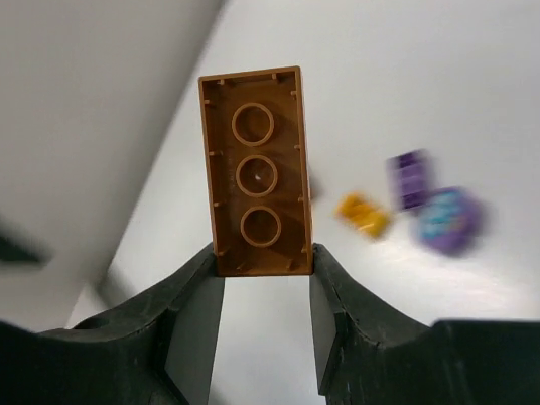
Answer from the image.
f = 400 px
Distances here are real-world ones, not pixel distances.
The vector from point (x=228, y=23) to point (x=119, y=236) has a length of fifty centimetres.
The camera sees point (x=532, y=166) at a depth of thirty-five centimetres.
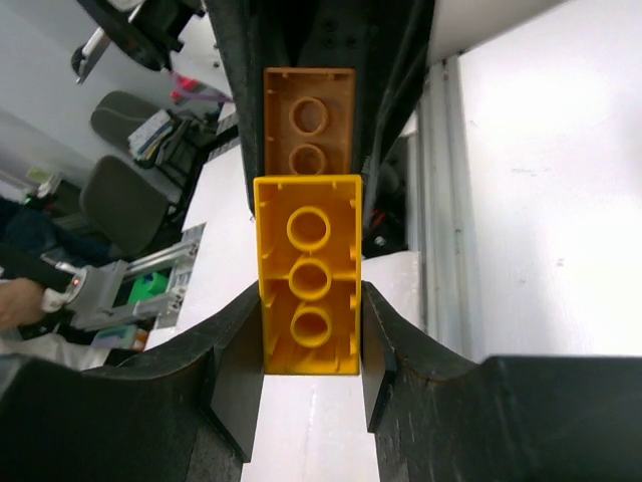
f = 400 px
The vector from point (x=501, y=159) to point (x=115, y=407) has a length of fifty-two centimetres.
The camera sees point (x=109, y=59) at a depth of two hundred forty-six centimetres.
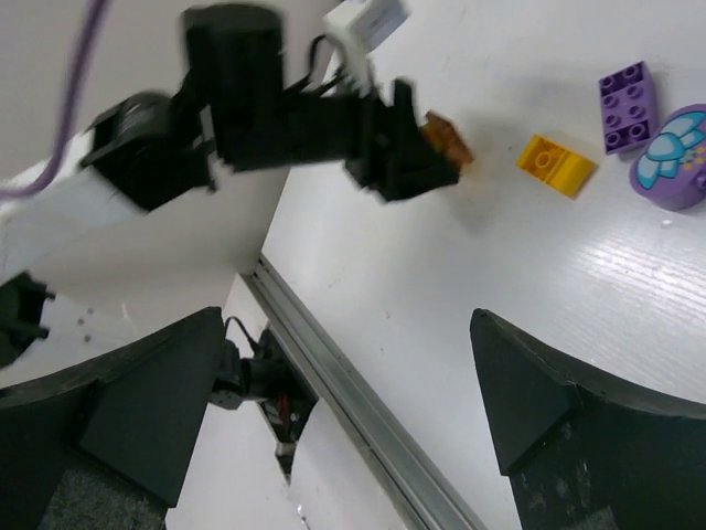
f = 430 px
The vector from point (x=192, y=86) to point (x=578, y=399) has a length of thirty-one centimetres.
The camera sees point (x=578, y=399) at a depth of eight centimetres.
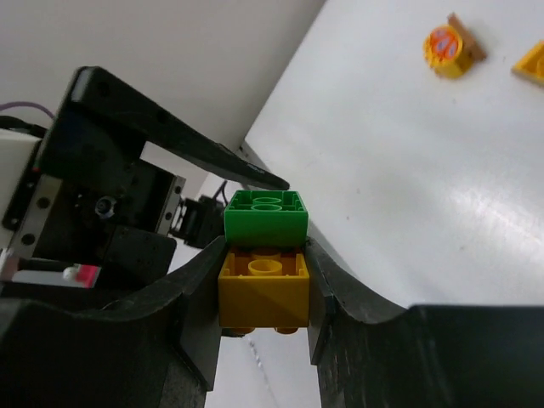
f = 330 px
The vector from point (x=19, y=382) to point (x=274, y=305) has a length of eight centimetres.
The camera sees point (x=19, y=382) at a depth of three centimetres.
